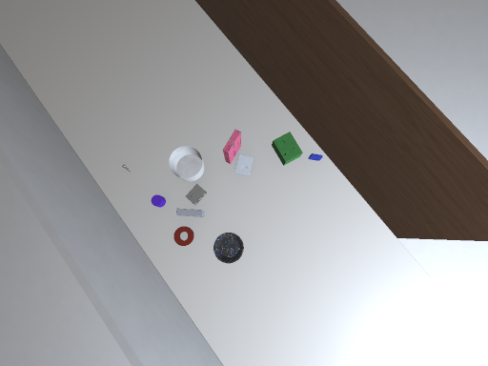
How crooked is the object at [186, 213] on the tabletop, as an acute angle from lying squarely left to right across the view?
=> approx. 4 deg
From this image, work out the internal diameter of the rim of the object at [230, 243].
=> approx. 3.7 in
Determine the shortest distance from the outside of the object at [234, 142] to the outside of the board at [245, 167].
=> approx. 0.5 in
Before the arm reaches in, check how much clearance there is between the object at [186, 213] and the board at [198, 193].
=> approx. 0.7 in
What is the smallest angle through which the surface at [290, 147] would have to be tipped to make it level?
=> approx. 1 deg
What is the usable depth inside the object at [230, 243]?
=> approx. 2.4 in
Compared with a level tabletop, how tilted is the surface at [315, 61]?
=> approx. 90 deg
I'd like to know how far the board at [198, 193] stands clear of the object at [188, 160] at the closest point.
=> approx. 0.6 in
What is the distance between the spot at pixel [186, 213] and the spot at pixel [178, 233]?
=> approx. 3.1 in
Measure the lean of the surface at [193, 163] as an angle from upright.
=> approx. 90 deg
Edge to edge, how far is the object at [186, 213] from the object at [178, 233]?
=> approx. 1.5 in
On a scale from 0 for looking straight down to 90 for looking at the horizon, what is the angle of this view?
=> approx. 10 deg
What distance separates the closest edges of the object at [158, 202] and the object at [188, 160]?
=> approx. 3.6 in
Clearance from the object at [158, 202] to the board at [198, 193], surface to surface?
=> approx. 3.0 in
